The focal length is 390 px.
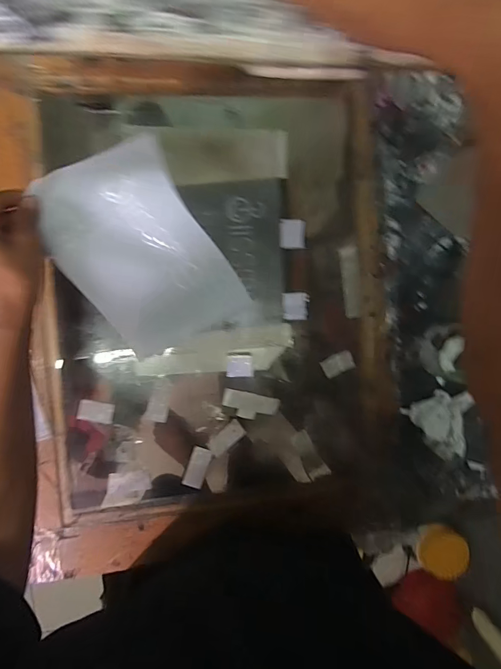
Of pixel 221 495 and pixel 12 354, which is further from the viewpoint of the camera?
pixel 221 495

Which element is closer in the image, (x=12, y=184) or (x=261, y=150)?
(x=12, y=184)

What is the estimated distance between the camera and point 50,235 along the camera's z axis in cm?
43.4

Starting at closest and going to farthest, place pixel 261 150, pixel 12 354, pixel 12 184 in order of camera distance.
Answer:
pixel 12 354, pixel 12 184, pixel 261 150

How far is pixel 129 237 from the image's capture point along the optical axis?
0.45m

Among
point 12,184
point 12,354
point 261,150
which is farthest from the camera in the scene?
point 261,150

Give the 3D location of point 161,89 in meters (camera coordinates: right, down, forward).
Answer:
(-0.117, -0.324, 0.510)

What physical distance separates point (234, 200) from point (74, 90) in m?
0.24

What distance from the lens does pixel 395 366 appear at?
0.57 m

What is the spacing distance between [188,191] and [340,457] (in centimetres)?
44.1

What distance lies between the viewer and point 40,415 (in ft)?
1.65

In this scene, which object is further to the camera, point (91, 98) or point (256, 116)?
point (256, 116)

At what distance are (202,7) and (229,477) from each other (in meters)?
0.52

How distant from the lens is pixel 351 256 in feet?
1.81

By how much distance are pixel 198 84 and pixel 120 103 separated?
0.11 m

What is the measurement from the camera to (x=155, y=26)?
0.417 feet

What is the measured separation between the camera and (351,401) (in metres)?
0.58

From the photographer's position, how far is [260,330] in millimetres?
543

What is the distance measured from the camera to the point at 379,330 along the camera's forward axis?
567 millimetres

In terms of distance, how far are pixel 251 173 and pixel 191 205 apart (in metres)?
0.10

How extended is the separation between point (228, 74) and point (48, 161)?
0.27m

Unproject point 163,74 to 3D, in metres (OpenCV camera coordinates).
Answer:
(-0.113, -0.339, 0.504)

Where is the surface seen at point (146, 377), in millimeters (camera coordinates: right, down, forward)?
(-141, 59, 524)
